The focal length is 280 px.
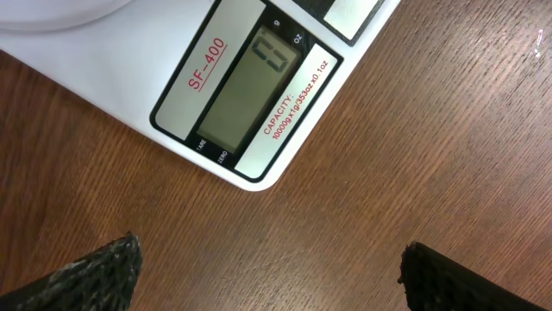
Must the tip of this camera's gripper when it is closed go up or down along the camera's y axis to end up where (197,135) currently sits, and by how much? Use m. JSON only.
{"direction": "up", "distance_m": 0.043}

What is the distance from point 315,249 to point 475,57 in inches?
5.05

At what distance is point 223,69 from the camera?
0.115 m

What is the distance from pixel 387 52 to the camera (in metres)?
0.135

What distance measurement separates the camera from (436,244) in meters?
0.160

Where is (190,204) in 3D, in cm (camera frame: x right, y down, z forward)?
(-4.6, 2.5, 14.9)

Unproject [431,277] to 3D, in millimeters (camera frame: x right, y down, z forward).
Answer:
(46, 36, 82)

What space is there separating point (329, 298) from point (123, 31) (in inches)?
6.69

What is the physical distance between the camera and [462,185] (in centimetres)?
15.2

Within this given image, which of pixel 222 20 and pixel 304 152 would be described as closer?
pixel 222 20

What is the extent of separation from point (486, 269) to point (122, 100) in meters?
0.214

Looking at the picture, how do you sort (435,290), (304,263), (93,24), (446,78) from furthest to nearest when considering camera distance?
(304,263), (446,78), (93,24), (435,290)

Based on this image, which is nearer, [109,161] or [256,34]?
[256,34]

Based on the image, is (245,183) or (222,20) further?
(245,183)

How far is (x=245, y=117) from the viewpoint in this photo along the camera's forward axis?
0.398 feet

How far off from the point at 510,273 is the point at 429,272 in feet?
0.424

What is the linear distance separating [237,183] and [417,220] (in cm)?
10.3

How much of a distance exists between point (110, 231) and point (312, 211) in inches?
4.33

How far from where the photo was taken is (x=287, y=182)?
0.485 ft

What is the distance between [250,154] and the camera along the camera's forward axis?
0.126 m

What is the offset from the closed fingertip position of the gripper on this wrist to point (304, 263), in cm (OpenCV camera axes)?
(1.6, 2.7, 6.4)

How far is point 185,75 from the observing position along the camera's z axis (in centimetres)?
11.3

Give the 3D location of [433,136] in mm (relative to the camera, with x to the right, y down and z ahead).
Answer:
(81, -11, 145)

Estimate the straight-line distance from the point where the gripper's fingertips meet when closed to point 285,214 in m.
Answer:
0.057

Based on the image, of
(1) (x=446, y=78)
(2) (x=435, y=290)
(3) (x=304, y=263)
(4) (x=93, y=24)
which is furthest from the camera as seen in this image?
(3) (x=304, y=263)

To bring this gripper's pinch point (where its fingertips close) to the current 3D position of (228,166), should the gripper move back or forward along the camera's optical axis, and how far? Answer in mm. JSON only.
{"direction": "forward", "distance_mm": 31}

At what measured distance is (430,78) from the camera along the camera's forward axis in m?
0.138
